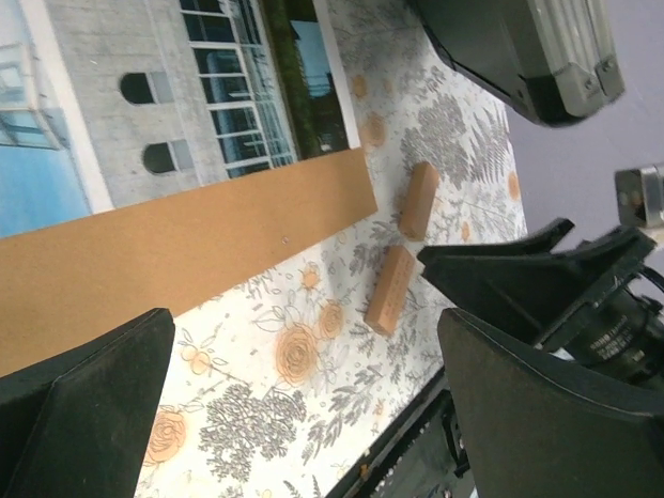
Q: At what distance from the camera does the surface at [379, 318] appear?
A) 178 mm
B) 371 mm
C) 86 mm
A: B
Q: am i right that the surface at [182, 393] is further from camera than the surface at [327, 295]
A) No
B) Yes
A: A
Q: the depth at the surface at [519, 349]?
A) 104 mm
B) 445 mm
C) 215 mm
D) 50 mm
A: A
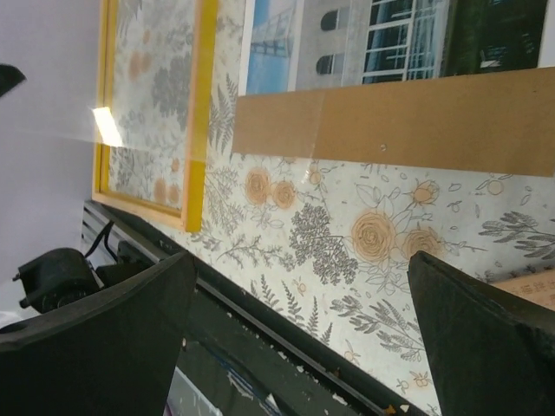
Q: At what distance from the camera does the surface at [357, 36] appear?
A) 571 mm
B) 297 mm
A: B
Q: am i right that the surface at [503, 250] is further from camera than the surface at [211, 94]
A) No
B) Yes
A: A
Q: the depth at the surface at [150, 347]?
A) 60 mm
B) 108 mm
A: B
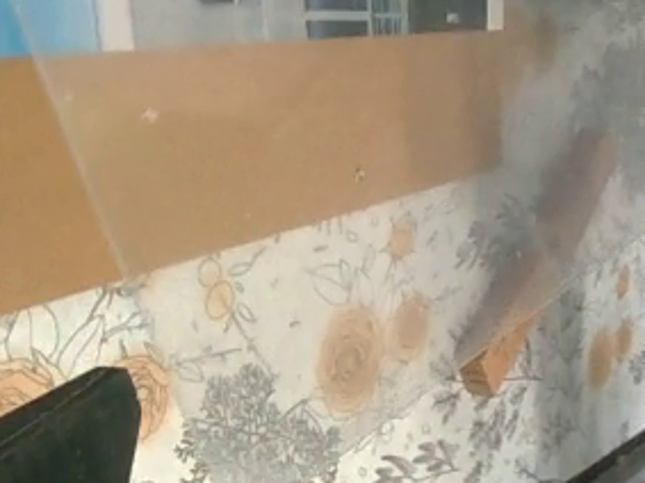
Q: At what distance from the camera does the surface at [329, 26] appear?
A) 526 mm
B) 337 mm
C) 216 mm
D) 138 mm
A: B
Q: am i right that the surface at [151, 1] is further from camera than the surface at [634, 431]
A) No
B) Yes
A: A
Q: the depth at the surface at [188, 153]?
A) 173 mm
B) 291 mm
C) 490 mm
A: B
